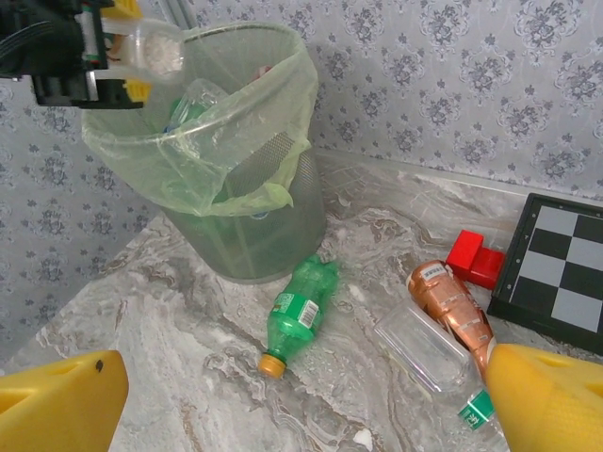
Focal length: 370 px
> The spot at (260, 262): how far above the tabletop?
It's 2.0 inches up.
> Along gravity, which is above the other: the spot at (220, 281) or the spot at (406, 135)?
It's the spot at (406, 135).
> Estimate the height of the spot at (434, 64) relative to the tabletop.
Its height is 6.9 inches.
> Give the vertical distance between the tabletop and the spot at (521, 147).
Its height is 2.2 inches.
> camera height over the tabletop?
It's 17.3 inches up.
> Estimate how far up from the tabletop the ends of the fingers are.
I'd estimate 13.8 inches.
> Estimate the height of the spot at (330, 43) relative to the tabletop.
Its height is 7.9 inches.
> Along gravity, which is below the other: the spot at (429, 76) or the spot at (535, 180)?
It's the spot at (535, 180).
